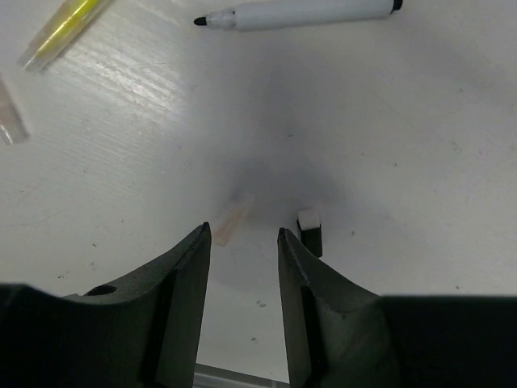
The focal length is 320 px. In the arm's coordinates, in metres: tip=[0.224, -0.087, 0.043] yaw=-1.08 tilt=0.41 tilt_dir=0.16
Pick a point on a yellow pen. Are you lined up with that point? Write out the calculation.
Yellow pen: pixel (74, 15)
Spot straight below the gripper: (239, 196)
Offset right in the image ≈ -0.065 m
Offset up in the image ≈ 0.090 m
Image right, in the arm's axes = (cos(yaw), sin(yaw)) = (cos(-1.08), sin(-1.08)) = (0.471, -0.882)
Image up, in the arm's axes = (-sin(yaw), cos(yaw)) = (0.882, 0.471)
Move = offset right · image right + offset up · image up = -0.065 · (0.471, -0.882) + 0.090 · (0.882, 0.471) = (0.049, 0.100) m
Target = tip + move = (0.224, -0.087) + (0.049, 0.100) = (0.273, 0.013) m
Distance to move = √(0.049² + 0.100²) = 0.111 m
Lined up (within 0.02 m)? 0.111 ≥ 0.02, so no
